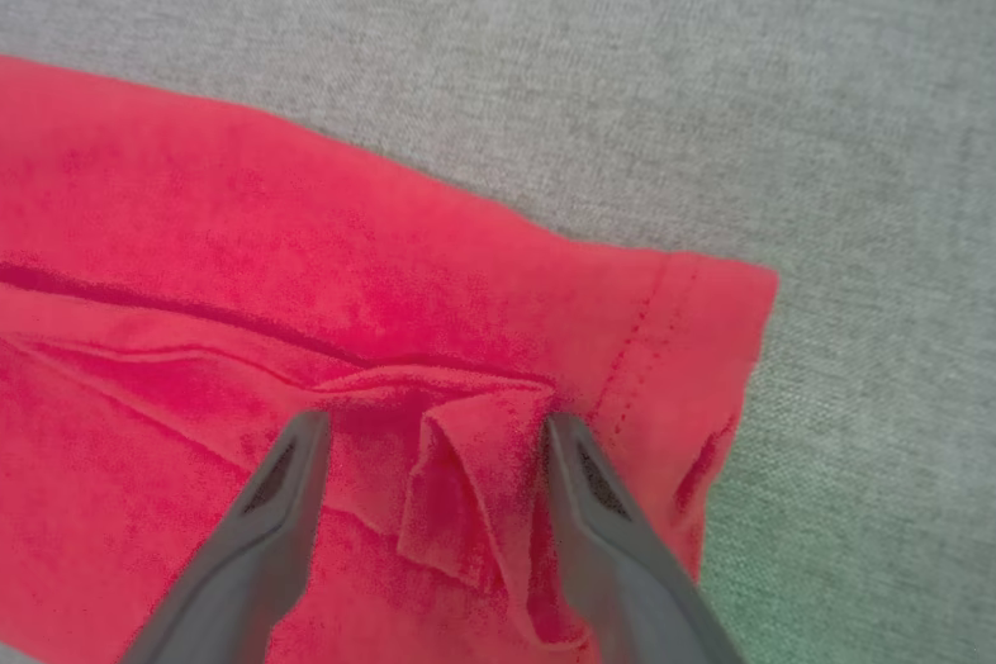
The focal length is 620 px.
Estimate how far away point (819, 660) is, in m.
0.11
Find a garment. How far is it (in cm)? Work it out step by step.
Position in the image: (6, 293)
Edges: (38, 657), (211, 102)
Apparent size = √((211 − 38)² + (657 − 102)²) = 581 px
Actual size ≈ 13.5 cm
Depth = focal length × actual size / apparent size = 620 × 13.5 / 581 = 14.4 cm
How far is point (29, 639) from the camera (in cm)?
14.3
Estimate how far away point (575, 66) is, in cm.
13.5
